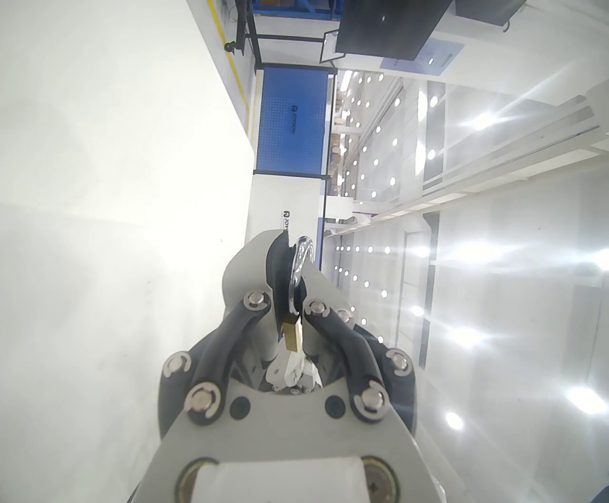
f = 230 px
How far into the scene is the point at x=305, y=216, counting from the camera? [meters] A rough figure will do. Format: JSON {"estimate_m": 3.1}
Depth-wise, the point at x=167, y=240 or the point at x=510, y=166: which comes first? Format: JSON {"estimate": "point at x=167, y=240"}
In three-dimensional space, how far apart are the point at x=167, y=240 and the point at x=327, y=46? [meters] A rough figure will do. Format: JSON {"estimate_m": 2.8}
